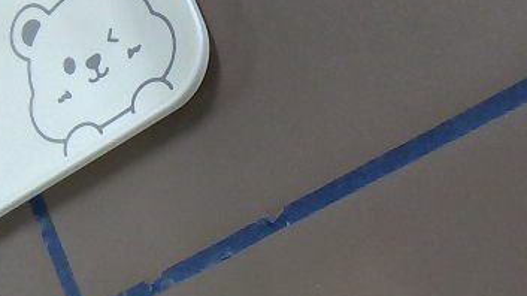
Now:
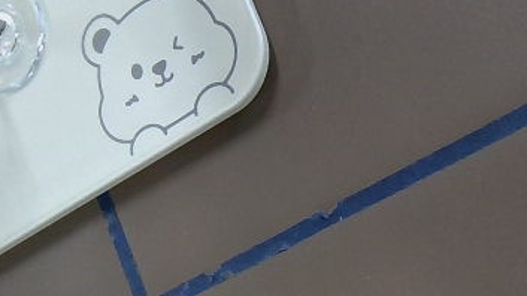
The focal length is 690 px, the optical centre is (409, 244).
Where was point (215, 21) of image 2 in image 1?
[152, 12]
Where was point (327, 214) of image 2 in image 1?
[273, 219]
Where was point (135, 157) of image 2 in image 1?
[69, 158]
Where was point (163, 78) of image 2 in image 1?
[97, 73]
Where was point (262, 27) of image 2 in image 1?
[201, 18]
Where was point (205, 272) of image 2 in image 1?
[145, 281]
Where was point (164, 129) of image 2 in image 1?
[100, 127]
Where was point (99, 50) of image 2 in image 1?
[29, 42]
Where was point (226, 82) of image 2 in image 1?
[164, 78]
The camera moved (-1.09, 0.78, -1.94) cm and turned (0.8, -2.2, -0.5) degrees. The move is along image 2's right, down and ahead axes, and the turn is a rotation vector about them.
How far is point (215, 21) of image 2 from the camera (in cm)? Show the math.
Same point in image 1: (152, 12)
Lens distortion: small
Corrected for the turn = (152, 12) rotated by (-0.8, 2.2, 0.5) degrees = (185, 24)
Shift in x = 185 − 215 = -30 px
Pixels from centre = 185 − 409 = -224 px
Depth = (focal length × move right − pixels from centre × move ahead) ÷ shift = (690 × (-1.09) − (-224) × (-1.94)) ÷ (-30) = (-752.1 − 434.56) ÷ (-30) = -1186.66 ÷ (-30) = 39.6 cm
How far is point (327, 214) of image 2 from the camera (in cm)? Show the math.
Same point in image 1: (273, 219)
Lens distortion: small
Corrected for the turn = (273, 219) rotated by (-0.8, 2.2, 0.5) degrees = (301, 228)
Shift in x = 301 − 327 = -26 px
Pixels from centre = 301 − 409 = -108 px
Depth = (focal length × move right − pixels from centre × move ahead) ÷ shift = (690 × (-1.09) − (-108) × (-1.94)) ÷ (-26) = (-752.1 − 209.52) ÷ (-26) = -961.62 ÷ (-26) = 37.0 cm
